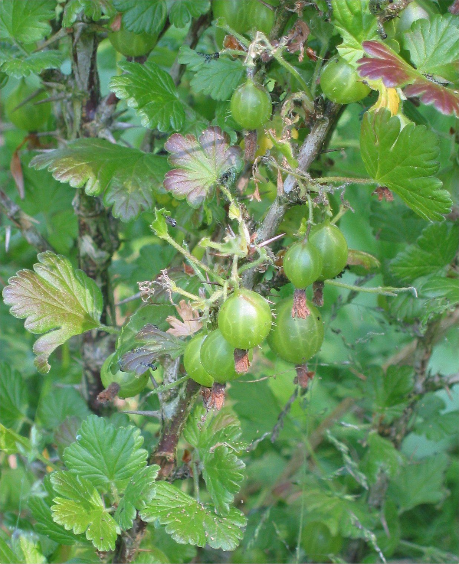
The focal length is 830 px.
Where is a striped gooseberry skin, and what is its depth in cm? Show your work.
Position in the image: (296, 333)
Edges: (292, 297), (298, 364)
Apparent size = √((298 − 292)² + (364 − 297)²) = 67 px
Actual size ≈ 1.8 cm
Distance from the camera = focal length × actual size / apparent size = 830 × 1.8 / 67 = 22.3 cm
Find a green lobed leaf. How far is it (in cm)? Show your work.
Position in the image: (107, 172)
Edges: (38, 154), (158, 187)
Apparent size = √((158 − 38)² + (187 − 154)²) = 124 px
Actual size ≈ 3.8 cm
Distance from the camera = focal length × actual size / apparent size = 830 × 3.8 / 124 = 25.4 cm
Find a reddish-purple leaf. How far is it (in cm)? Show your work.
Position in the image: (199, 163)
Edges: (172, 193), (226, 133)
Apparent size = √((226 − 172)² + (193 − 133)²) = 81 px
Actual size ≈ 2.3 cm
Distance from the camera = focal length × actual size / apparent size = 830 × 2.3 / 81 = 23.6 cm
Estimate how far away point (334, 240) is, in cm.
22.2
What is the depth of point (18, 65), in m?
0.258
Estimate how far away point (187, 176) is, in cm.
23.4
